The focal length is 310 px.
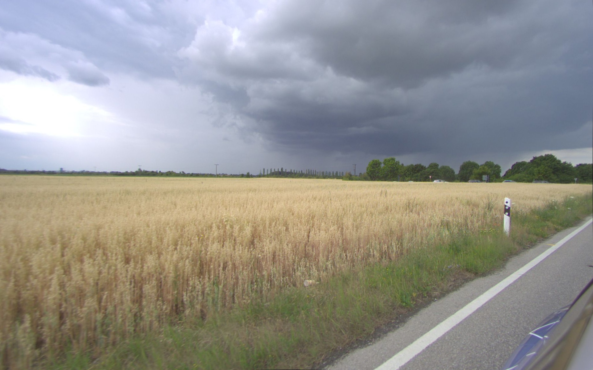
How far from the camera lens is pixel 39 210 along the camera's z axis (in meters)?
6.07

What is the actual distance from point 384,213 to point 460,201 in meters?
4.97

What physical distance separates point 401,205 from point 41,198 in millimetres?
9351

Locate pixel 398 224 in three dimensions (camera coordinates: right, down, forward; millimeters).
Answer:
(2356, 907, 6801)

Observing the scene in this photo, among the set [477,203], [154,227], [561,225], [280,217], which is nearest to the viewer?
[154,227]

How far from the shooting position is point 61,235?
3762 millimetres

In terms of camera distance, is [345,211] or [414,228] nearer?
[345,211]

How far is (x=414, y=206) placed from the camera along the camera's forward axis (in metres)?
8.86

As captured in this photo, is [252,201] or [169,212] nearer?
[169,212]

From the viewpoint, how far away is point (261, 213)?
18.2 feet

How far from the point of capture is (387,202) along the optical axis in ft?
29.2

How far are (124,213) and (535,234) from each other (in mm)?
9659

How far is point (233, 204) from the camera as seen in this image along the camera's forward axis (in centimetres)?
695

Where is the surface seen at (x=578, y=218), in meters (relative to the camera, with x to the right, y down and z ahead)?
(11.14, 1.38, 11.96)

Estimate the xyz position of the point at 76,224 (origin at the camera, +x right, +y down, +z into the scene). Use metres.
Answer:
(-3.21, 0.61, 4.56)

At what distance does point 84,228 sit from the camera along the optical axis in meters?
4.00

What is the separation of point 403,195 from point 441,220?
107 inches

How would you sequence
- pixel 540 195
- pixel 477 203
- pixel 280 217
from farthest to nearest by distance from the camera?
pixel 540 195
pixel 477 203
pixel 280 217

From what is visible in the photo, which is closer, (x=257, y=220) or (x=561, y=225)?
(x=257, y=220)

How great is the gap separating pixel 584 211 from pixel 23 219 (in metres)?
19.6

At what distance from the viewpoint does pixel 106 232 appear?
3966 millimetres

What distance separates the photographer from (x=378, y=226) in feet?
20.2

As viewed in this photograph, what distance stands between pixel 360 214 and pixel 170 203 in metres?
4.27
